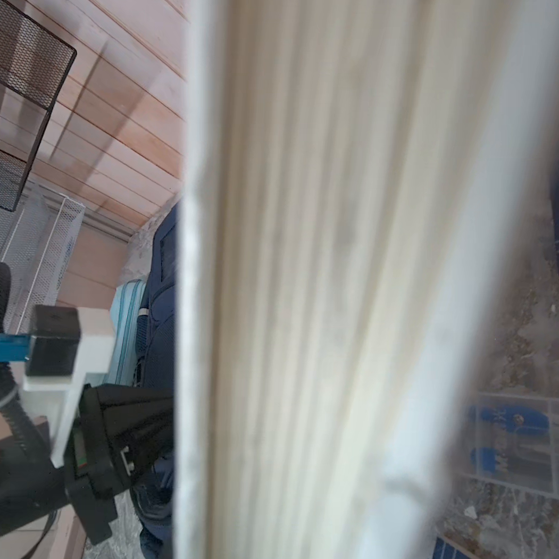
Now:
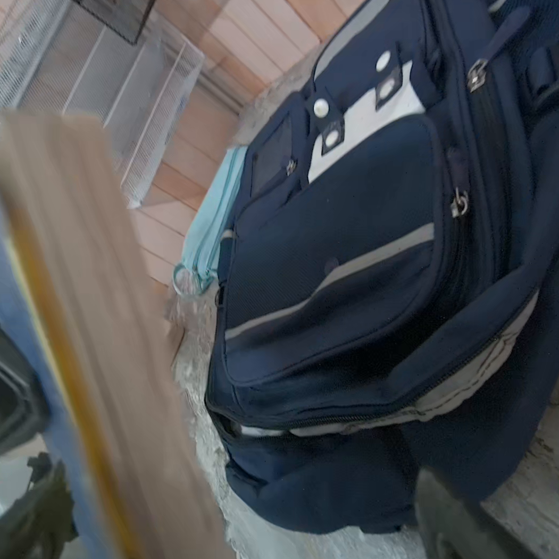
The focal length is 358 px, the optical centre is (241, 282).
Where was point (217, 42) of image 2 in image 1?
[96, 190]
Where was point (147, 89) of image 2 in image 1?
[31, 244]
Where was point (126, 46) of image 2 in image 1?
[6, 212]
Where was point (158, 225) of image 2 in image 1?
hidden
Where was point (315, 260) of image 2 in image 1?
hidden
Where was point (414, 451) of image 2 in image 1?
out of view
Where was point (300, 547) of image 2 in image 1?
out of view
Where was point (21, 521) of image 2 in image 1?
on the gripper
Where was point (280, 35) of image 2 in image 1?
[149, 181]
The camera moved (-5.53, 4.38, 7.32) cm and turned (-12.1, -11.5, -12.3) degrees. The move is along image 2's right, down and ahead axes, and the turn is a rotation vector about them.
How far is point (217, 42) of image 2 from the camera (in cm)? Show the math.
Match in image 1: (96, 190)
Lens distortion: small, but non-square pixels can throw off triangulation
Estimated depth: about 75.9 cm
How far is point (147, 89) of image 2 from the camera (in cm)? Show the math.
Match in image 1: (31, 244)
Lens distortion: small, but non-square pixels can throw off triangulation
Estimated depth: about 70.1 cm
